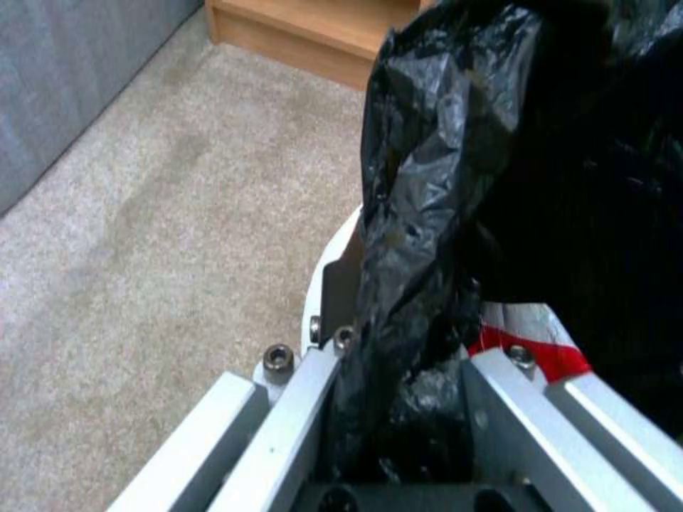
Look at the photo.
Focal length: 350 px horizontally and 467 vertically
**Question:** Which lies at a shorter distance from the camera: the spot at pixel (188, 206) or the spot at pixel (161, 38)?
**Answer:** the spot at pixel (188, 206)

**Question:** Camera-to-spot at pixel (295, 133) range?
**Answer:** about 0.561 m

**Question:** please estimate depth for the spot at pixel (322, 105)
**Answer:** about 0.598 m

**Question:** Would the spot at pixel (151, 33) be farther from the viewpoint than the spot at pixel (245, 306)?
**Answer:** yes

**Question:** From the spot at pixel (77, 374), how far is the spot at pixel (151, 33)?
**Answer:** about 0.465 m

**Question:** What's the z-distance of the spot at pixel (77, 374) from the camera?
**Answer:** about 0.362 m

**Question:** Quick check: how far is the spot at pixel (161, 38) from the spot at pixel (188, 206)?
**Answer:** about 0.319 m

